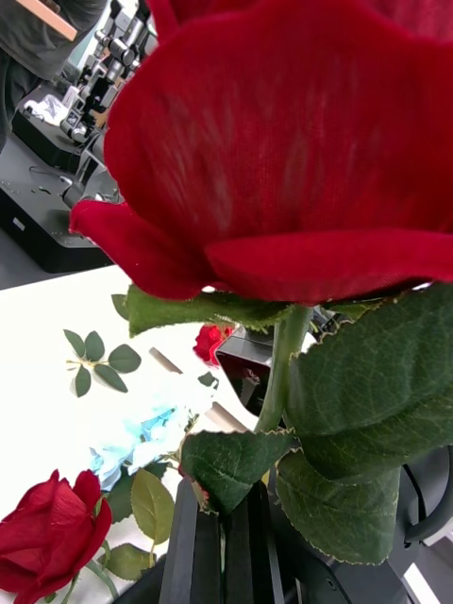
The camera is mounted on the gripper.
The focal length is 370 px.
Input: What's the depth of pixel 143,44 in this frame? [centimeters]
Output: 190.3 centimeters
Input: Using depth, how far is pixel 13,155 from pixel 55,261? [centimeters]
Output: 160.0 centimeters
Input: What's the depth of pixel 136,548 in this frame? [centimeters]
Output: 34.0 centimeters
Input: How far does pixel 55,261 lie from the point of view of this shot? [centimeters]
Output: 195.5 centimeters
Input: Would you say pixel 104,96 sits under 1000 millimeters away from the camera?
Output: no
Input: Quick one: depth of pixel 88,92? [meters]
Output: 2.057 meters
